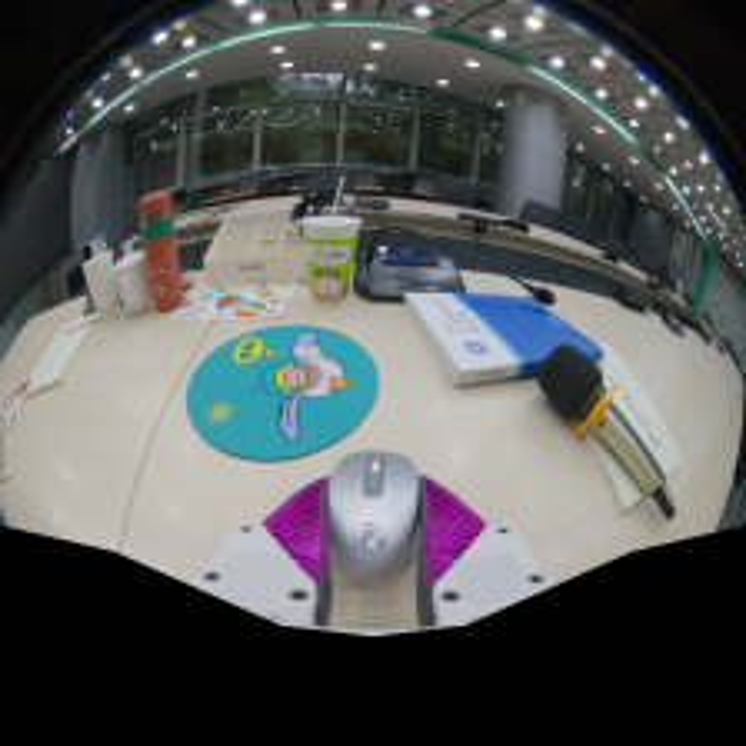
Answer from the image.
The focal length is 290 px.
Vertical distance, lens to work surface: 21 cm
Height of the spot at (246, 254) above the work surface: 5 cm
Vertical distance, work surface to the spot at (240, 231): 9 cm
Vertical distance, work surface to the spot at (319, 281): 5 cm
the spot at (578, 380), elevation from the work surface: 6 cm
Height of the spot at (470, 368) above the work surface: 3 cm
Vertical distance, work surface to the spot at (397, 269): 4 cm
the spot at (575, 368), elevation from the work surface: 7 cm
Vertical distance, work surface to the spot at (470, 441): 0 cm
